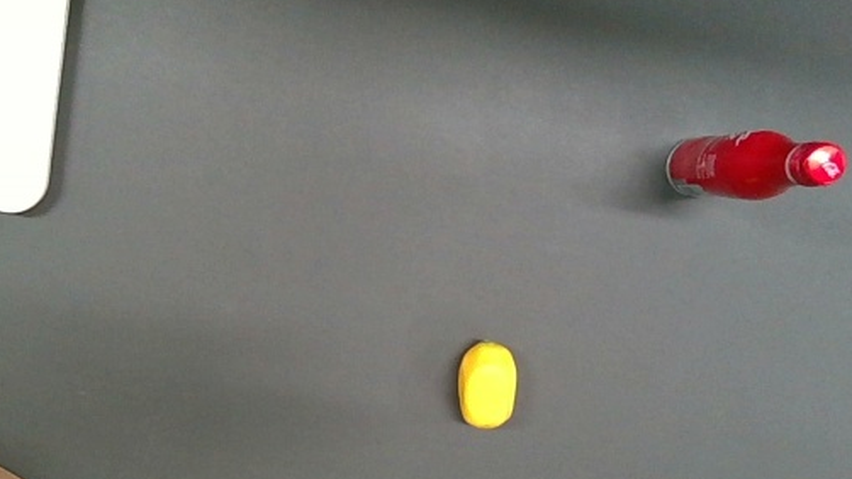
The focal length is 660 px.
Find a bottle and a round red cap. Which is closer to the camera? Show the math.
Bottle: pixel (752, 163), depth ~ 46.0 cm
Round red cap: pixel (815, 163), depth ~ 40.7 cm
Depths: 40.7 < 46.0
Closer: round red cap
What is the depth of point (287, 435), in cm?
62.7
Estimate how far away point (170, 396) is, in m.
0.621
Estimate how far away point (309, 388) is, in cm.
61.9
